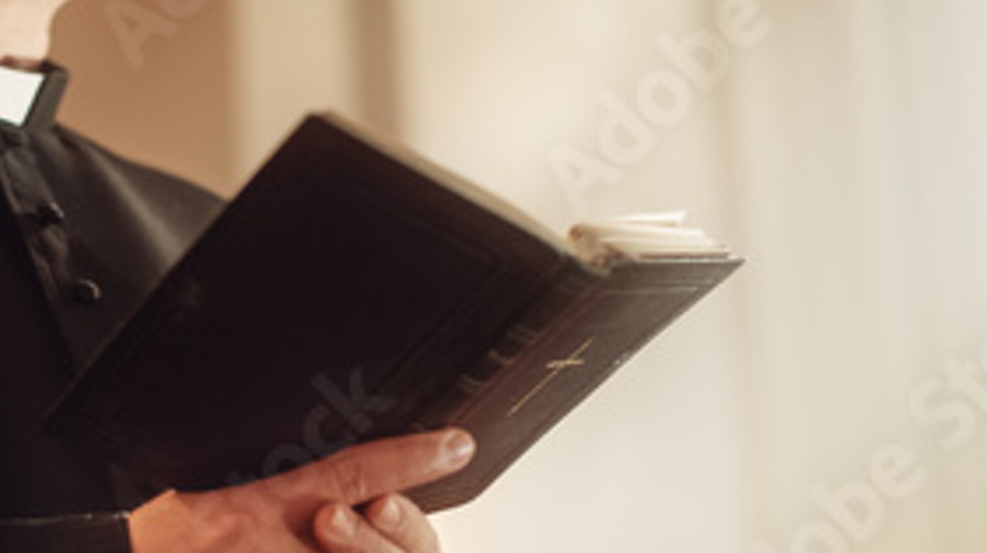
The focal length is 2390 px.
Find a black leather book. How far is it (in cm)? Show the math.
Pixel: (376, 320)
Edges: (61, 397), (733, 257)
Span in pixels = √((733 − 61)² + (397 − 257)²) = 686 px
True span ≈ 25.0 cm
Distance = focal length × true span ÷ span in pixels = 2390 × 25.0 ÷ 686 = 87.1 cm
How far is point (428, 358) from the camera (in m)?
0.879
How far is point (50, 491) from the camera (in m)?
1.036
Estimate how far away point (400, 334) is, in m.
0.870
